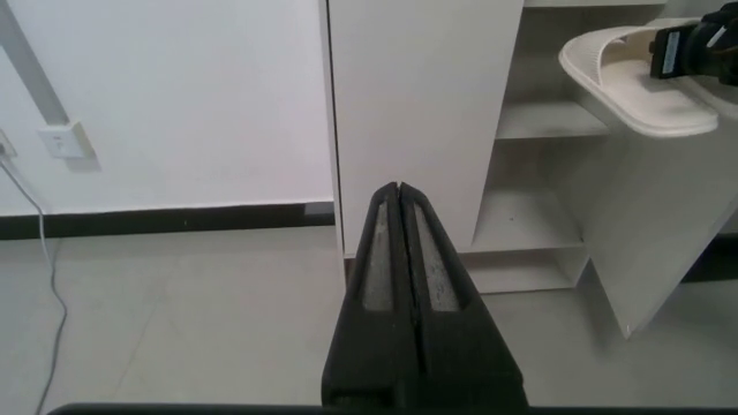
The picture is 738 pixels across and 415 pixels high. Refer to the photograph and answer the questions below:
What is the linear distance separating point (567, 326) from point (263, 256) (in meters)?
0.649

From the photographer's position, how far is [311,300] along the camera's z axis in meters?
0.756

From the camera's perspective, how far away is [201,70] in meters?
0.696

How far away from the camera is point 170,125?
29.52 inches

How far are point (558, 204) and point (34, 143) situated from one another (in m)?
1.068

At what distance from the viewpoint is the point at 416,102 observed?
0.503m

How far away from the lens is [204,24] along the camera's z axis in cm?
65.4

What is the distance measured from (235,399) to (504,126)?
0.632 m

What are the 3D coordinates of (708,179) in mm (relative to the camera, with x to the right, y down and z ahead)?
(414, -40, 435)

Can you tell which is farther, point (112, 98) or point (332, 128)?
point (112, 98)

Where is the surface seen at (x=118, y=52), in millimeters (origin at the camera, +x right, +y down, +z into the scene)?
(-442, -290, 667)

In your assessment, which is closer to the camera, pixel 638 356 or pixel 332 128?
pixel 332 128

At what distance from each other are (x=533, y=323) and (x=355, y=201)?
442 millimetres

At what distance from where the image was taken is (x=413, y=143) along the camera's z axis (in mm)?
540

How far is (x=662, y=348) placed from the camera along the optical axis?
0.687 meters

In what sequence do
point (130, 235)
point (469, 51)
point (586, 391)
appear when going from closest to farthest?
point (469, 51)
point (586, 391)
point (130, 235)

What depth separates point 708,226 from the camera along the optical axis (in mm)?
440

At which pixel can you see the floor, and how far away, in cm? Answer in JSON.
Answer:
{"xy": [173, 311], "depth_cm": 73.3}
